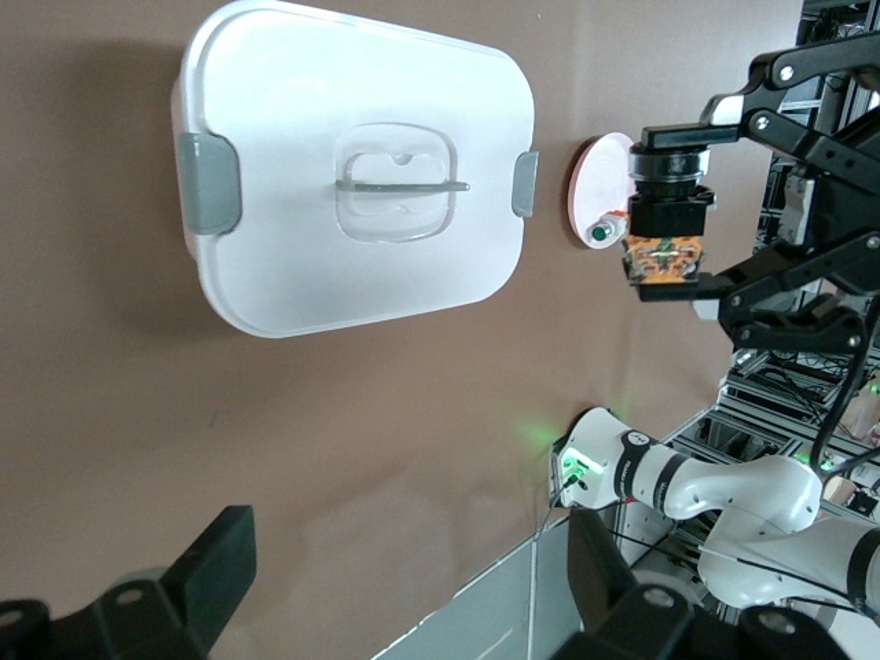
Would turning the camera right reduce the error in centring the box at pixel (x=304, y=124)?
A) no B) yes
A
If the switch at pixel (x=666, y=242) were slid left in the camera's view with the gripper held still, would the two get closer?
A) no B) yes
B
